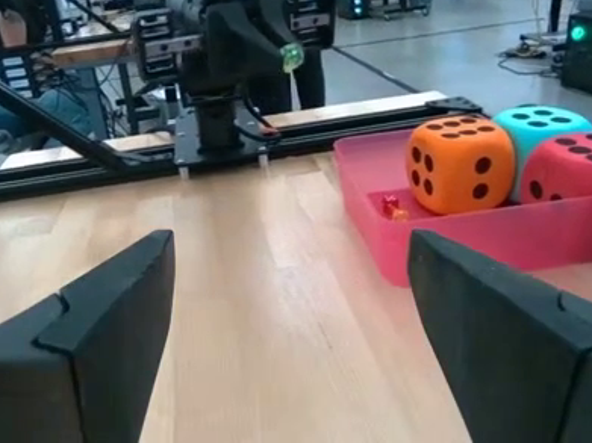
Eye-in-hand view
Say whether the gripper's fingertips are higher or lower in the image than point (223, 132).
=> Lower
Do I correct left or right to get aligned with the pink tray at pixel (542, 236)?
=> Right
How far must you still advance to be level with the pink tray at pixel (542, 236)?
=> 9.8 inches
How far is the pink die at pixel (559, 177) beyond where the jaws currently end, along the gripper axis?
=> 11.2 inches
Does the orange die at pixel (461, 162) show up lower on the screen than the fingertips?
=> No
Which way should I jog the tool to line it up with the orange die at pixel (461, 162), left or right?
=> Right
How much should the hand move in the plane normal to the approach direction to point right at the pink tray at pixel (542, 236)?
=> 8.6 inches to the right, 5.2 inches down
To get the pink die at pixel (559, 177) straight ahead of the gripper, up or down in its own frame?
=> Down
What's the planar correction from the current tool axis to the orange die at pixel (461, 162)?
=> 7.2 inches to the right, 4.0 inches down
